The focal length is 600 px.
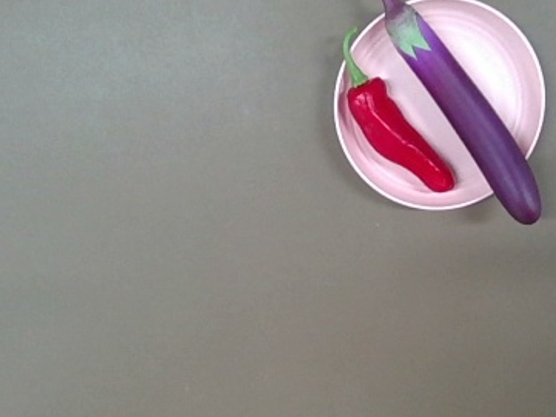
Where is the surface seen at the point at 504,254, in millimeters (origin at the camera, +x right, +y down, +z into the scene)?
(235, 48, 597)

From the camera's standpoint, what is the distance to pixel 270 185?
0.617 m

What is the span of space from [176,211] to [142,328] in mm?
138

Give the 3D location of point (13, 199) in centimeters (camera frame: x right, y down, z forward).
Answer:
(-27.2, -0.8, 65.3)

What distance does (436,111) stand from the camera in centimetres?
57.7

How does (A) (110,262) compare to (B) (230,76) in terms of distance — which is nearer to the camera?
(B) (230,76)

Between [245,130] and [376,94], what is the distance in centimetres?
13.9

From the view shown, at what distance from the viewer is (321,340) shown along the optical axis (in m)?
0.640

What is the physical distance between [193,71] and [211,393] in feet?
1.135

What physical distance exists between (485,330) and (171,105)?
1.314 ft

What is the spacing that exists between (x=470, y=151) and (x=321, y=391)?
31.0cm

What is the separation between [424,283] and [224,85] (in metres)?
0.287

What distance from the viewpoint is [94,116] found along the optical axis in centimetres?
62.6

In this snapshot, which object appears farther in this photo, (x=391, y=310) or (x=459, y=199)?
(x=391, y=310)

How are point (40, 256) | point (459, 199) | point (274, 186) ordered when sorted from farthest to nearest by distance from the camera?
1. point (40, 256)
2. point (274, 186)
3. point (459, 199)

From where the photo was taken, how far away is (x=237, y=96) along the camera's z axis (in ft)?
1.983

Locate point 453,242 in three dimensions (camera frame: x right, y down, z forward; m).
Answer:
(0.182, 0.035, 0.602)

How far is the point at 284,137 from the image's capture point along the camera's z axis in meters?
0.606

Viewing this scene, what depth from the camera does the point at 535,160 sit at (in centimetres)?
57.7

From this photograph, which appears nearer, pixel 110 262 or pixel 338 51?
pixel 338 51

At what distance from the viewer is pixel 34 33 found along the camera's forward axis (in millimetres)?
617

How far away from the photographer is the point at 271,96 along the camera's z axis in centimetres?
60.0

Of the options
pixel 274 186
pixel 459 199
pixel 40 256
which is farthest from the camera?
pixel 40 256
